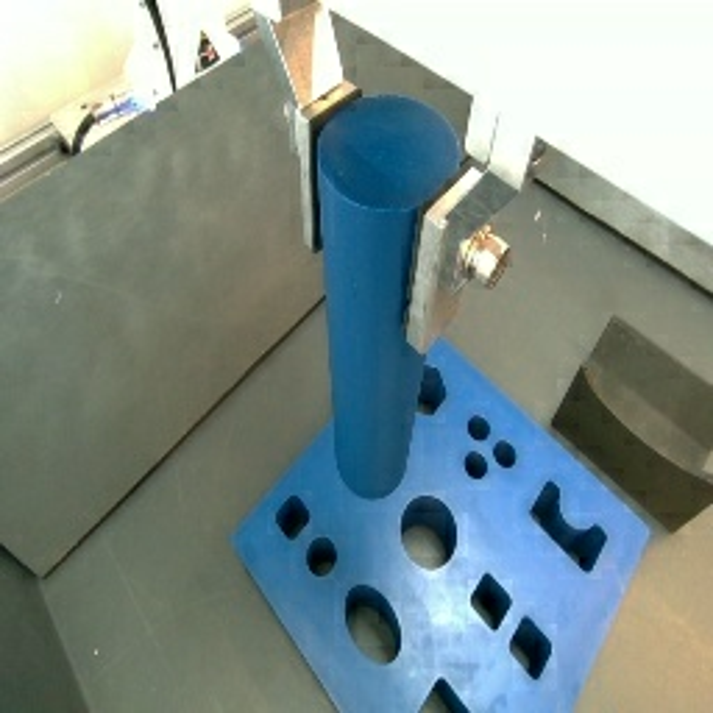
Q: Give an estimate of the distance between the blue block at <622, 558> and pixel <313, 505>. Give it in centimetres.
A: About 23.1 cm.
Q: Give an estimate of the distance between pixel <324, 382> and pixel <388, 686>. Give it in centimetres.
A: About 22.7 cm.
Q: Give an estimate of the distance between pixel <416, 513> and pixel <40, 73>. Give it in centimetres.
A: About 76.5 cm.
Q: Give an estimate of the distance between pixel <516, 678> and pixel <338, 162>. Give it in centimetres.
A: About 28.2 cm.
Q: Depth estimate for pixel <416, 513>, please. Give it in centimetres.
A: Approximately 36.4 cm.
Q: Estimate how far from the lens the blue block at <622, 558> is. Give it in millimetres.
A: Estimated at 317 mm.
